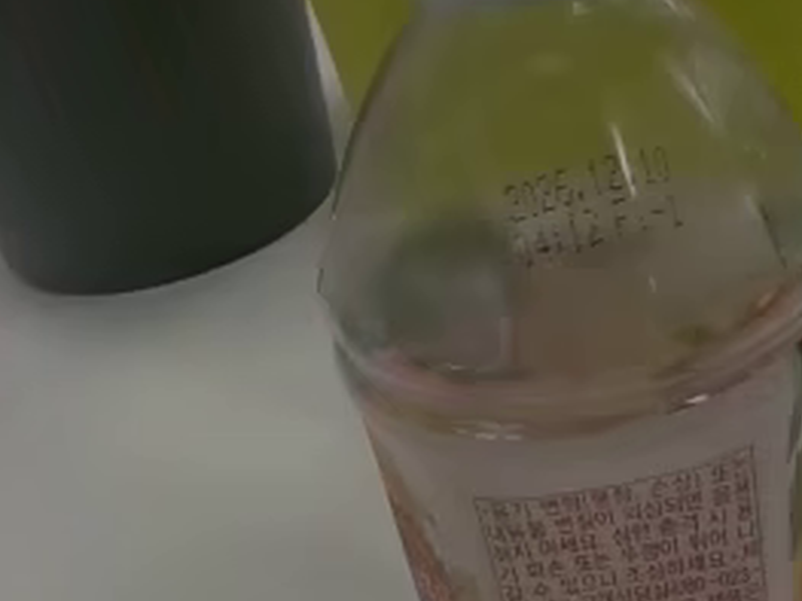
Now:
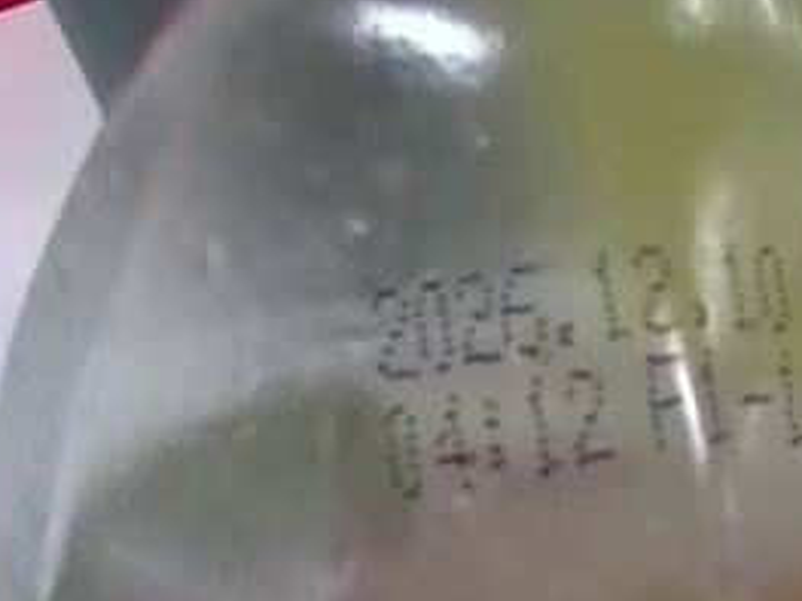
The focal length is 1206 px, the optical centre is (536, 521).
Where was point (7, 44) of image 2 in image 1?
out of view
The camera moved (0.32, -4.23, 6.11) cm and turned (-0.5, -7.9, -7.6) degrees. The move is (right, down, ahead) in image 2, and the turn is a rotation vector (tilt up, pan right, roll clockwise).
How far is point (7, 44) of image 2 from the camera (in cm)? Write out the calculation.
Same point in image 1: out of view, so can't triangulate
Depth ≈ 86.1 cm
